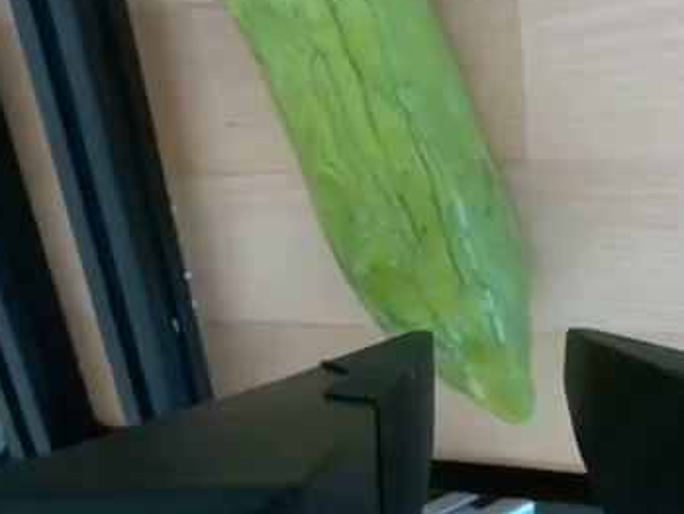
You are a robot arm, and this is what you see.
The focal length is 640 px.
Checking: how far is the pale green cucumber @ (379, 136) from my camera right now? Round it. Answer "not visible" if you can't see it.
14 cm
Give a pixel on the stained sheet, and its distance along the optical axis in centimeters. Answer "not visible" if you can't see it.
not visible
